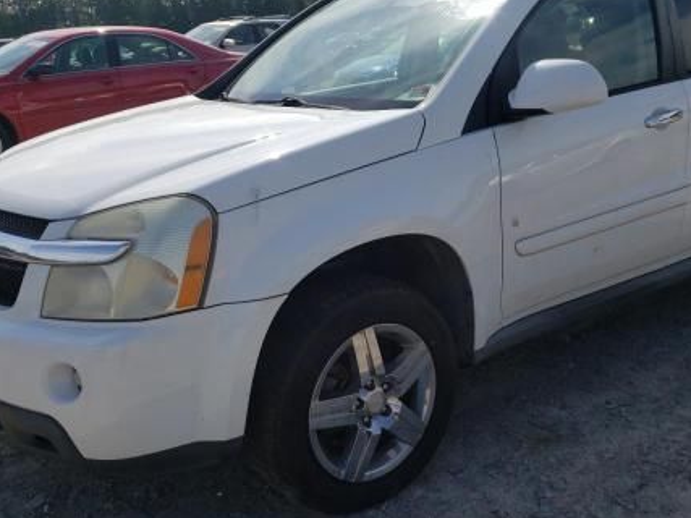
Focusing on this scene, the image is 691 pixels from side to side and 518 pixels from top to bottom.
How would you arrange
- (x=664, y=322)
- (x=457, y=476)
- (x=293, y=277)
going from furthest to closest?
(x=664, y=322) > (x=457, y=476) > (x=293, y=277)

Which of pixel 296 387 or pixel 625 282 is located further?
pixel 625 282

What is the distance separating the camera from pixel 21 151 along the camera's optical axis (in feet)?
10.9

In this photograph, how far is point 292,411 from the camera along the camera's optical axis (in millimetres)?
2578

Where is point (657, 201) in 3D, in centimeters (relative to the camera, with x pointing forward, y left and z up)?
(352, -127, 23)

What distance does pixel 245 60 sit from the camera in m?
4.11

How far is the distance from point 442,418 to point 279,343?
746mm

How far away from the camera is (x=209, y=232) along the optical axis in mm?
2417

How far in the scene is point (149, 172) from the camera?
8.70 ft

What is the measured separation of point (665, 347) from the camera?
13.1 ft

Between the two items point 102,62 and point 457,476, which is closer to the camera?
point 457,476

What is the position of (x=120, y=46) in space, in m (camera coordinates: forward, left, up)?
(9.80, 2.48, 2.35)

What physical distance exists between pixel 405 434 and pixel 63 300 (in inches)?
46.4

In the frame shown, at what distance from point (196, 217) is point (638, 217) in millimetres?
1885

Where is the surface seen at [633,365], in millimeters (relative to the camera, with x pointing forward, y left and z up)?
(3850, -1279, -471)

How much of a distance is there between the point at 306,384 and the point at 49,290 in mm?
764

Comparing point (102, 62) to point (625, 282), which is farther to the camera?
point (102, 62)

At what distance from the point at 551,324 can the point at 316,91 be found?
127cm

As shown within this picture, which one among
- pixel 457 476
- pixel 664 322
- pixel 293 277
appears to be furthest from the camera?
pixel 664 322

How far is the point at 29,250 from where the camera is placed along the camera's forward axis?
250cm

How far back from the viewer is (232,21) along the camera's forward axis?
17.2m

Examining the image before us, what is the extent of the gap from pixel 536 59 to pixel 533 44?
5 centimetres

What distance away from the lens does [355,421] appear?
280 centimetres
